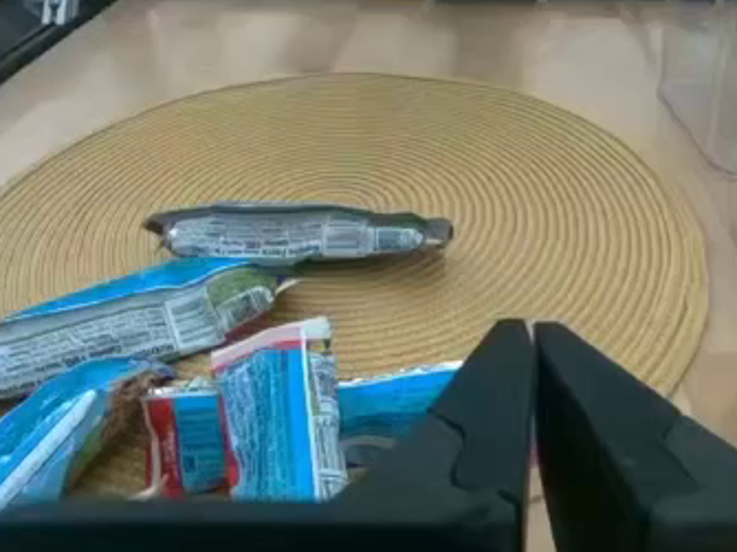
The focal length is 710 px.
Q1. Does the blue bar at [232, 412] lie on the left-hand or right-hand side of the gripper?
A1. left

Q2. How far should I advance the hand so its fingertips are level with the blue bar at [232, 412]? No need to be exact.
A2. 9 centimetres

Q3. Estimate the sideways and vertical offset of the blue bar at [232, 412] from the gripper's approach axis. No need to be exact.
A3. 8 centimetres left, 7 centimetres down

